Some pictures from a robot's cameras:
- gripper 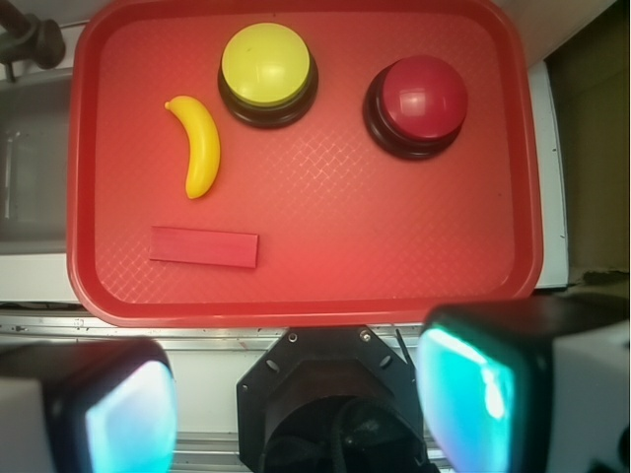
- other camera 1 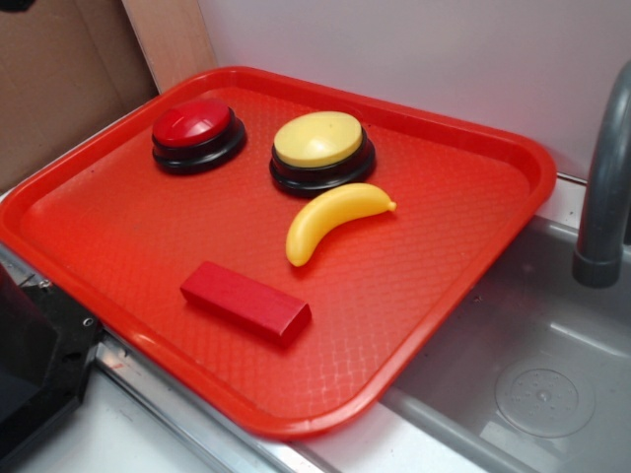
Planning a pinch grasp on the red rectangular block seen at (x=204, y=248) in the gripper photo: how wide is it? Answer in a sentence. The real-world width of the red rectangular block seen at (x=204, y=248) in the gripper photo is close to 2.8 cm.
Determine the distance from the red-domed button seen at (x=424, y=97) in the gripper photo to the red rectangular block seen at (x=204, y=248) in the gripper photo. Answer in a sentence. The estimated distance from the red rectangular block seen at (x=204, y=248) in the gripper photo to the red-domed button seen at (x=424, y=97) in the gripper photo is 21.9 cm.
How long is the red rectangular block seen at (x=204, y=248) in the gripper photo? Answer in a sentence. The true length of the red rectangular block seen at (x=204, y=248) in the gripper photo, not its pixel size, is 9.2 cm.
